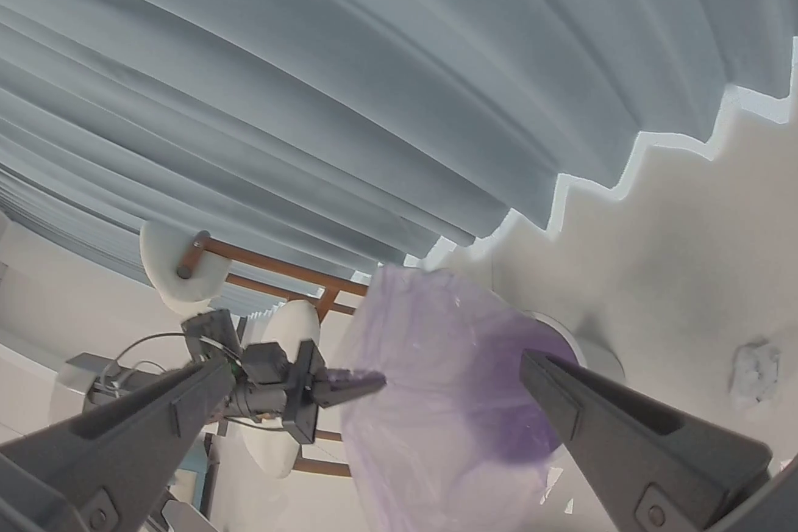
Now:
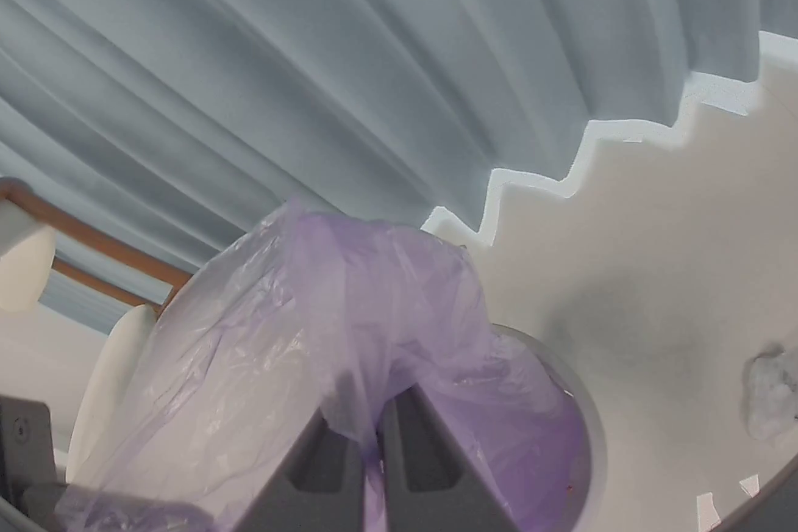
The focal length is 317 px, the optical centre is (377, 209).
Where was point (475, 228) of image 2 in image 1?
[543, 226]
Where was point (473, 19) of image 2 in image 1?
[526, 95]
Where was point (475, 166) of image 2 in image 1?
[542, 176]
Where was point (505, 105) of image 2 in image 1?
[559, 140]
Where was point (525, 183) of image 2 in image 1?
[586, 187]
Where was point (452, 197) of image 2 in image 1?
[522, 206]
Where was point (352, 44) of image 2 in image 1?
[437, 111]
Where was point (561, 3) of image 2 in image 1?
[600, 54]
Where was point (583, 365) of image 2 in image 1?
[618, 337]
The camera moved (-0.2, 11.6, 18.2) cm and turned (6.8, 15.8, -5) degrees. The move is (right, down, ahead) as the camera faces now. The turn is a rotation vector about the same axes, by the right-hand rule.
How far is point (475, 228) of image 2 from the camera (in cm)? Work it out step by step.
Same point in image 1: (543, 226)
Lens distortion: too large to triangulate
Depth ≈ 57.6 cm
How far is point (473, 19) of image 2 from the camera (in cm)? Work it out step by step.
Same point in image 1: (526, 95)
Lens distortion: too large to triangulate
Depth ≈ 32.7 cm
